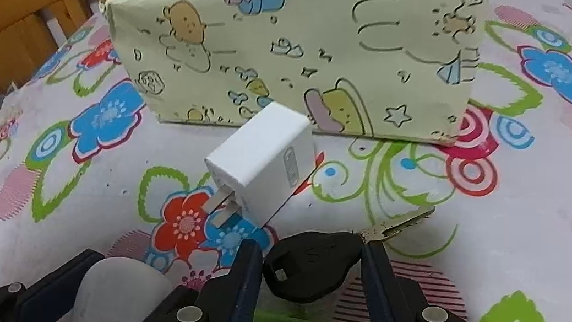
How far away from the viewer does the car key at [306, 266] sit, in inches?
4.8 in.
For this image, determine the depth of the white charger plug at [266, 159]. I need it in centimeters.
14.2 cm.
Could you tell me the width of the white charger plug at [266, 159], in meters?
0.042 m.
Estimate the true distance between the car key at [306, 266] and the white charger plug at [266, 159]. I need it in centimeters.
4.8 cm.
